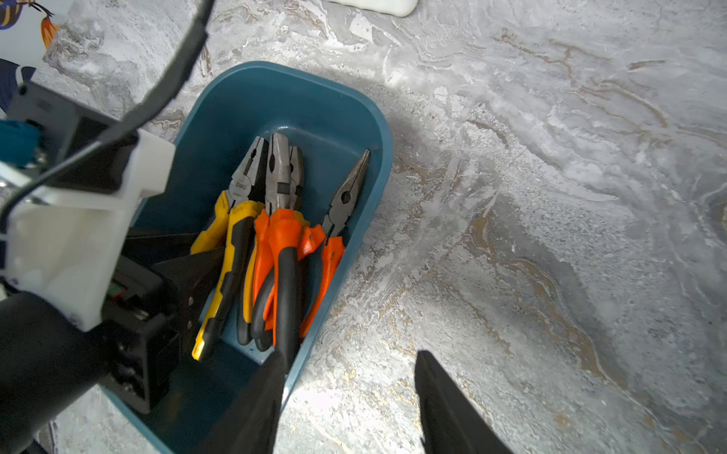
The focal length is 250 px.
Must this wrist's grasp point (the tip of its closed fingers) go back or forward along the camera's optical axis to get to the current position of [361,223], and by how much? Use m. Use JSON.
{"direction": "forward", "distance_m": 0.057}

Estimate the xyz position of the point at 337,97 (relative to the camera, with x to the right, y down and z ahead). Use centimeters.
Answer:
(-1.1, -8.4, 18.3)

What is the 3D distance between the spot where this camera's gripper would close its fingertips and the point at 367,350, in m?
0.113

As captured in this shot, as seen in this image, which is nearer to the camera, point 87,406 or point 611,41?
point 611,41

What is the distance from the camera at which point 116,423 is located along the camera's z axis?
231 millimetres

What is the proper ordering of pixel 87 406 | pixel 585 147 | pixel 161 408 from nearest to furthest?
1. pixel 161 408
2. pixel 585 147
3. pixel 87 406

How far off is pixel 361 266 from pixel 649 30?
290 mm

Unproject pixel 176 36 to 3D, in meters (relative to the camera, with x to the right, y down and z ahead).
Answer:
(-0.220, -0.217, 0.318)

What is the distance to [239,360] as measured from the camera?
0.213 metres

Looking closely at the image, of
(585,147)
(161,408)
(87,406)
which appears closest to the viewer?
(161,408)

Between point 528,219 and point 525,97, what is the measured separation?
0.097 metres

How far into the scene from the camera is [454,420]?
6.1cm

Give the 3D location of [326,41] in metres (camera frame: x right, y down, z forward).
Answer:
(-0.027, -0.177, 0.267)

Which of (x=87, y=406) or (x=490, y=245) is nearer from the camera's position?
(x=490, y=245)

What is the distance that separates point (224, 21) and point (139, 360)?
13.46 inches

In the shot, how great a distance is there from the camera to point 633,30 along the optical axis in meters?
0.205

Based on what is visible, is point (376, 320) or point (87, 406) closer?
point (376, 320)

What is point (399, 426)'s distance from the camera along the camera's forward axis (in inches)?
7.25

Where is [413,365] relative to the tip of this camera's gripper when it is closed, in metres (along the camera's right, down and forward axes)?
(0.045, 0.049, 0.095)

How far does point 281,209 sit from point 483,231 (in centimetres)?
15.5

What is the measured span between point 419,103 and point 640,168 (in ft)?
0.553

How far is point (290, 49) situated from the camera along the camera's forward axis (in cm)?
27.5

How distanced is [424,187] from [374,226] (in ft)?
0.172

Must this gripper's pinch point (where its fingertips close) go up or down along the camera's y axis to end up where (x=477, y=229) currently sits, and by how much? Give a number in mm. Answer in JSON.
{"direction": "up", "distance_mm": 46}

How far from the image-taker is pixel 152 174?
124 millimetres

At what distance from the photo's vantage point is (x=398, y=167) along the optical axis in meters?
0.223

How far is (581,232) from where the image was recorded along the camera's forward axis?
0.185 m
